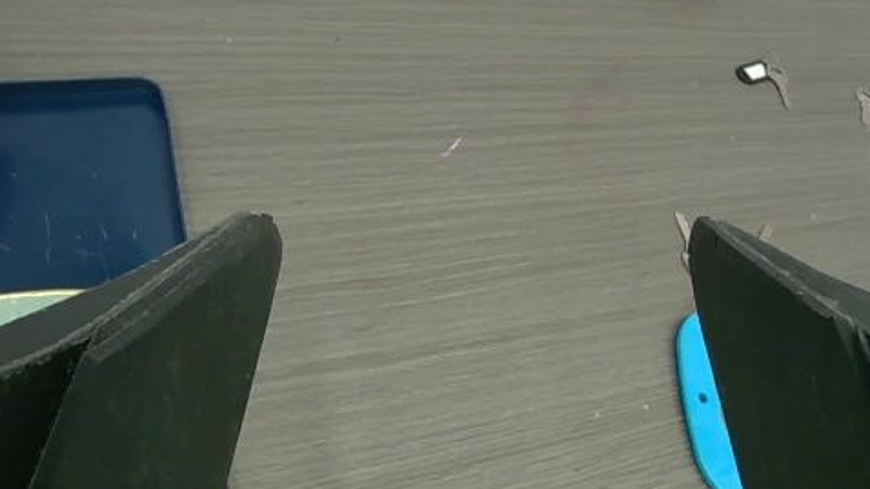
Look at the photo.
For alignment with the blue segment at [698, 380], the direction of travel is right.
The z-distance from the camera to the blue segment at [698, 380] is 45.1 centimetres.
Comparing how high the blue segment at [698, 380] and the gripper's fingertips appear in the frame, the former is lower.
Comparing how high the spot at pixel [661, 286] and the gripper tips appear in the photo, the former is lower.
